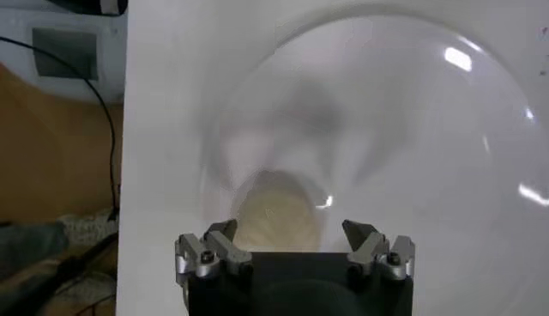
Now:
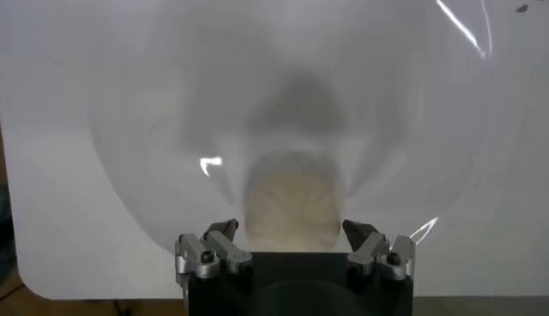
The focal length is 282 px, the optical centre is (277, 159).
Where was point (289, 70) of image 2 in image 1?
[362, 166]
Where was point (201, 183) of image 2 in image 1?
hidden
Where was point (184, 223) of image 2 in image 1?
hidden
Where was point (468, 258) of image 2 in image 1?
out of view
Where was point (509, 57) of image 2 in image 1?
out of view
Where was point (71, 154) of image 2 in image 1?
[171, 231]
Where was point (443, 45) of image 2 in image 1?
[498, 147]
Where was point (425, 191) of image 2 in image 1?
[483, 275]
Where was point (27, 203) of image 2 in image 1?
[130, 271]
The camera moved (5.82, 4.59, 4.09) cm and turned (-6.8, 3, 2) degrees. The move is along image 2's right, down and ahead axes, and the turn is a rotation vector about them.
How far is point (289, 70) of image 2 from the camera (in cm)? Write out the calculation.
In image 1: (362, 166)
Lens distortion: small
With the camera's turn undone = (362, 166) rotated by (6.8, -3, -2) degrees = (346, 130)
Shift in y = 130 - 70 = 60 px
Pixels from centre = 130 - 159 = -29 px
Depth = (focal length * move down - pixels from centre * move ahead) / shift = (282 * 4.59 - (-29) * 4.09) / 60 = (1294.38 - (-118.61)) / 60 = 1412.99 / 60 = 23.5 cm
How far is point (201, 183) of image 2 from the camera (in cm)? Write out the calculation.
In image 1: hidden, so can't triangulate
Depth ~ 24.6 cm
